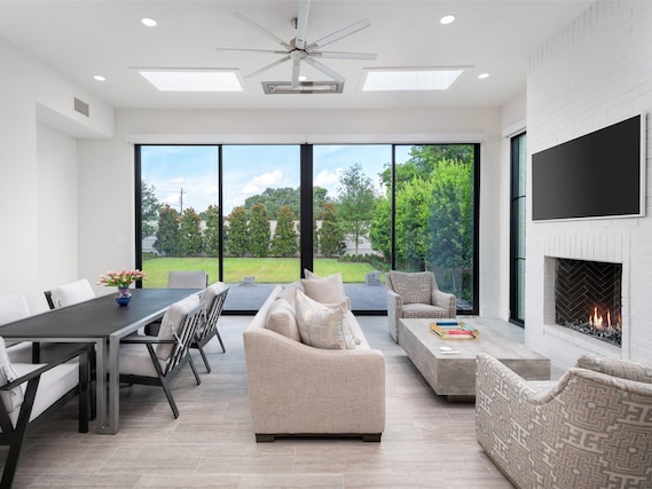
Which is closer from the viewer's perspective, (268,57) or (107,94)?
(268,57)

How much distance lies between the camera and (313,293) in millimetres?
4537

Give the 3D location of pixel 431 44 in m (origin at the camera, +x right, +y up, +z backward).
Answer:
(1.08, 2.07, -3.99)

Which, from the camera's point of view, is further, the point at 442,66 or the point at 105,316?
the point at 442,66

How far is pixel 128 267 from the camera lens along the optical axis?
5981mm

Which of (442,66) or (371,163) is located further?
(371,163)

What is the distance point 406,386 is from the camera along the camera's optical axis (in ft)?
10.9

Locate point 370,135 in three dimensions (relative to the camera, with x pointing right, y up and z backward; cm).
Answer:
(69, 168, -595)

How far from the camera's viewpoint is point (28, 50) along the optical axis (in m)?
4.03

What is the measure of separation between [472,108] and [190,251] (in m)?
5.00

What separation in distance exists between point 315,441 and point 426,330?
176 centimetres

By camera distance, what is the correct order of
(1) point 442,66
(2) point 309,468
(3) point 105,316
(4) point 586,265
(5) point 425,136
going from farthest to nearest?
(5) point 425,136
(1) point 442,66
(4) point 586,265
(3) point 105,316
(2) point 309,468

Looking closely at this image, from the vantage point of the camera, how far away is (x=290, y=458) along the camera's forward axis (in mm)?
2246

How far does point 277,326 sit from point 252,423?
0.63 metres

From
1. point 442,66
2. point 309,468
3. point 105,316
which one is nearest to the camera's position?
point 309,468

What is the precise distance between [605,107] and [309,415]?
332cm

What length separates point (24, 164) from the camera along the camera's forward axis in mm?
4026

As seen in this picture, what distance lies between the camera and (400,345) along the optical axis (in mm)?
4267

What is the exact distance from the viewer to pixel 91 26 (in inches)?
141

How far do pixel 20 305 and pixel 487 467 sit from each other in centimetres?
370

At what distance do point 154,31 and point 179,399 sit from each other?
11.1ft

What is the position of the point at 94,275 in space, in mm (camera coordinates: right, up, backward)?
(-3662, -489, -5944)

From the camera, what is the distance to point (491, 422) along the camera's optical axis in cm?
216
